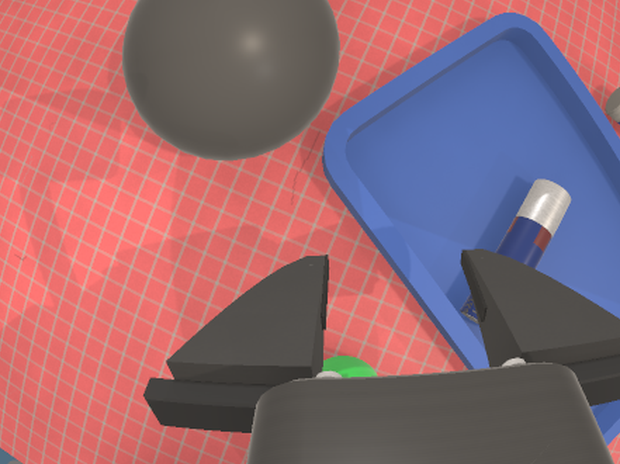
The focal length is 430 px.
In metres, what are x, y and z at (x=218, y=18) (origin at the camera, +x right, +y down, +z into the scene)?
(-0.025, -0.054, 0.100)

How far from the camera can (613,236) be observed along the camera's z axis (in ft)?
0.559

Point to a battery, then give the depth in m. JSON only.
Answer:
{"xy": [530, 229], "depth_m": 0.153}

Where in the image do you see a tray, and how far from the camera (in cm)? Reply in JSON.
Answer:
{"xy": [484, 173], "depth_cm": 17.0}

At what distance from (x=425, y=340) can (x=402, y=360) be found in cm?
1.3

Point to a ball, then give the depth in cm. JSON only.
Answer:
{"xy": [231, 52], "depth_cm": 10.3}

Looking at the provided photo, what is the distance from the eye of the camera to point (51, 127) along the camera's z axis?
172mm

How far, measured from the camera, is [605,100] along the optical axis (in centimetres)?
17.6

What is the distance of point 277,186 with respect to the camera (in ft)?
0.565

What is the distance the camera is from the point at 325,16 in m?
0.117

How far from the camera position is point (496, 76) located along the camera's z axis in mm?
172

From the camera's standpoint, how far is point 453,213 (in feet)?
0.557

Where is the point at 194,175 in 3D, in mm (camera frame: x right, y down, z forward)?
(-48, -23, 172)

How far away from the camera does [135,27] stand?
10.8 centimetres
